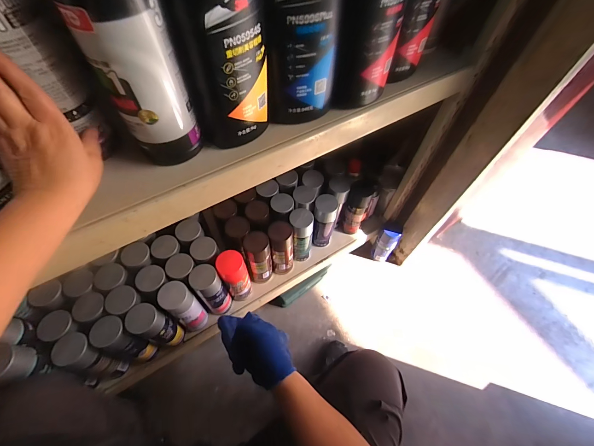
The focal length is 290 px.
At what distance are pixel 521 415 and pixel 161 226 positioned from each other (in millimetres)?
1107

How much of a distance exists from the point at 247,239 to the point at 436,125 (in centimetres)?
49.6

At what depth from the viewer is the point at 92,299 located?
2.009 feet

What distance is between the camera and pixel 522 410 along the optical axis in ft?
2.759

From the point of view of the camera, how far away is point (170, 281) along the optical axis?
638mm

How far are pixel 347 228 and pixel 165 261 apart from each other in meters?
0.536

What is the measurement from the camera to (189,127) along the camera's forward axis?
1.123 feet

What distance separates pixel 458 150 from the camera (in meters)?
0.634

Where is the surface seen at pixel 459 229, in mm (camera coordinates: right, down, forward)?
(639, 26, 1128)

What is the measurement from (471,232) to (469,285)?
0.194 metres

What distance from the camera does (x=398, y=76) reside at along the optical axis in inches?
18.32

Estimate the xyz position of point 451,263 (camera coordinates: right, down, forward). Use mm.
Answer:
(581, 154, 1081)

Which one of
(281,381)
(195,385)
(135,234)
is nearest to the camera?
(135,234)

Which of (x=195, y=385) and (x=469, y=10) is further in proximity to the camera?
(x=195, y=385)

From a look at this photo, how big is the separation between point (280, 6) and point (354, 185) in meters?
0.536

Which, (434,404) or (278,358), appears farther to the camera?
(434,404)

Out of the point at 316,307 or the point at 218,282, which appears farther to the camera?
the point at 316,307

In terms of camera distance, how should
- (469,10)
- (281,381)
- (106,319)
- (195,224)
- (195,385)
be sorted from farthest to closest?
(195,385)
(195,224)
(106,319)
(469,10)
(281,381)

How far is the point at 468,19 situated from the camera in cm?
48.2

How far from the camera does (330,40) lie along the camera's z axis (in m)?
0.335

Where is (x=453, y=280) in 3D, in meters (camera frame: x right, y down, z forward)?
(0.614, 0.224, 1.122)

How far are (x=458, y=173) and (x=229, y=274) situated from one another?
0.573 meters

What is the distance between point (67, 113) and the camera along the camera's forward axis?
30.5 centimetres
